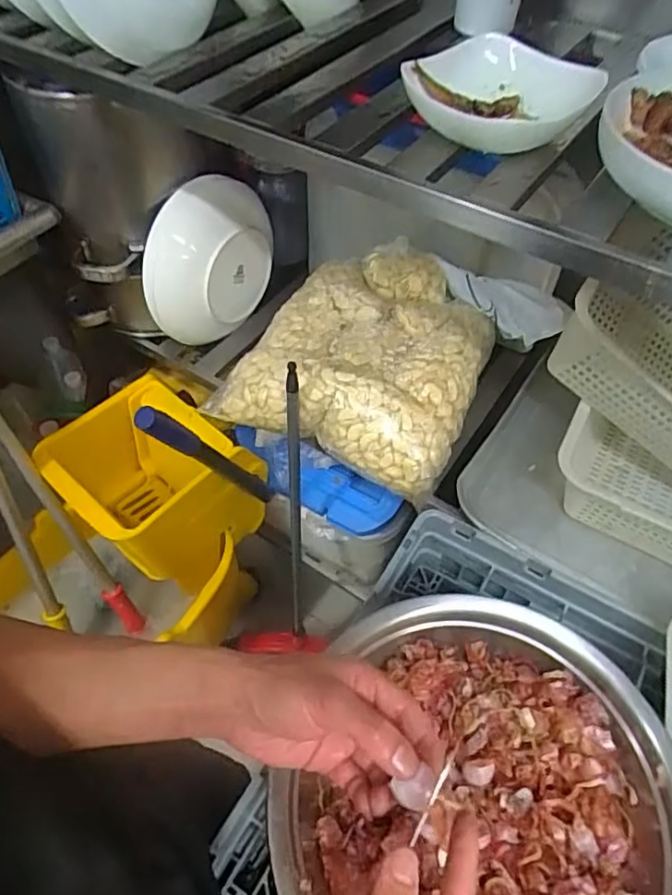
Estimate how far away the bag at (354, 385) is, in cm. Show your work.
Edges: (230, 371), (447, 464)
Real span ≈ 34.2 cm
Apparent span = √((447 − 230)² + (464 − 371)²) = 236 px
Focal length ≈ 600 px
Distance from the camera = focal length × real span ÷ apparent span = 600 × 34.2 ÷ 236 = 86.9 cm
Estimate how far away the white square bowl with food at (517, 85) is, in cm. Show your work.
Edges: (403, 62), (574, 122)
Real span ≈ 16.8 cm
Apparent span = √((574 − 403)² + (122 − 62)²) = 181 px
Distance from the camera = focal length × real span ÷ apparent span = 600 × 16.8 ÷ 181 = 55.7 cm
